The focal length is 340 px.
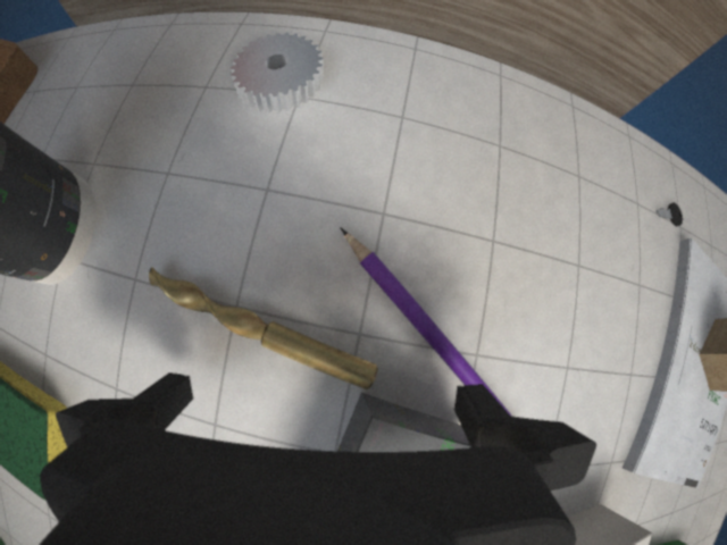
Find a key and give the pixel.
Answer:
(671,214)

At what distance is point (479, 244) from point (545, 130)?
0.097 meters

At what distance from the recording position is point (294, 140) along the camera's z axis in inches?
6.63

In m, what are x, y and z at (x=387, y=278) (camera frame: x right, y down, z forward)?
(0.011, 0.003, 0.153)

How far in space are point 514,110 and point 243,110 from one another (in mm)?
162

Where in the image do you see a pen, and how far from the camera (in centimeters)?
(416, 315), 15.2 centimeters

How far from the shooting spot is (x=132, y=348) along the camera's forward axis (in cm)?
14.4

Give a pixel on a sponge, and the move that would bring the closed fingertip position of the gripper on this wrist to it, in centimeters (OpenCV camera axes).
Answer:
(27, 429), offset (-16.2, 3.5, -2.0)

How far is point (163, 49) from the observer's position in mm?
172

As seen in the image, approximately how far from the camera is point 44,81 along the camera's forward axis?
161 millimetres

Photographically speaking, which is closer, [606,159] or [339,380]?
[339,380]

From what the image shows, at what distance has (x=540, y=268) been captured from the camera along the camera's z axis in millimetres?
170

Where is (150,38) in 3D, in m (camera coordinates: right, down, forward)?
(-0.153, -0.168, 0.173)

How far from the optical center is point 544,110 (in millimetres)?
188

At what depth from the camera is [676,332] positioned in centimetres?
16.5

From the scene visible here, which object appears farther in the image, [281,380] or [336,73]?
[336,73]

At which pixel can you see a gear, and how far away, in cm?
(282, 82), 15.7 cm

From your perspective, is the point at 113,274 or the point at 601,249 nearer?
the point at 113,274

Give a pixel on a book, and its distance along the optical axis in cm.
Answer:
(682, 380), 15.7 cm

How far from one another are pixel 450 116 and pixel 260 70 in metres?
0.109

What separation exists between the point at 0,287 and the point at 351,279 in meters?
0.238

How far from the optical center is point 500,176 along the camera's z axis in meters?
0.176
